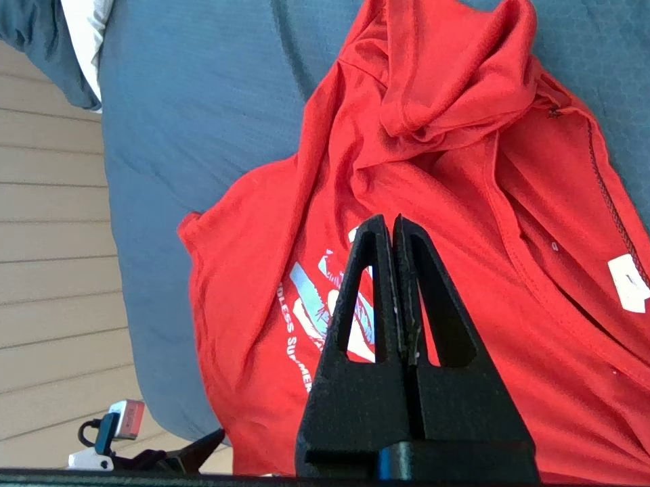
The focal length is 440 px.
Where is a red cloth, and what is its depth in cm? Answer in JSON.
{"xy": [450, 139], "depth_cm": 29.3}
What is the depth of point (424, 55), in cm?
30.6
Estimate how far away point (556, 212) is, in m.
0.265
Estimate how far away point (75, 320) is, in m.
1.388
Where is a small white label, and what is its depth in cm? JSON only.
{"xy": [634, 291], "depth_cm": 23.8}
